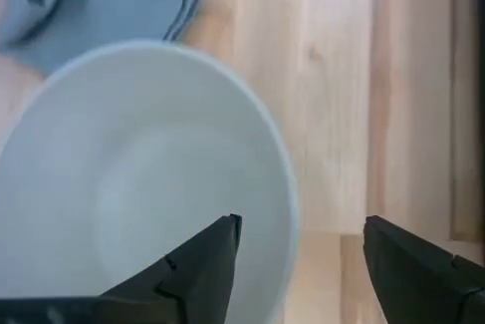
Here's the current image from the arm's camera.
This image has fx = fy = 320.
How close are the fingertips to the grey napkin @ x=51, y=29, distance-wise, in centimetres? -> 25.4 centimetres
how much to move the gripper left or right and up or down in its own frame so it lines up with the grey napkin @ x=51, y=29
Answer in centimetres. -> left by 17.8 centimetres and up by 7.6 centimetres
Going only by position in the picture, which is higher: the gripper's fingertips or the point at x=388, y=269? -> the gripper's fingertips
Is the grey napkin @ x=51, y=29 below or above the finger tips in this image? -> above
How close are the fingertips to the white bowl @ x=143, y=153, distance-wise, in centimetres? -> 15.2 centimetres
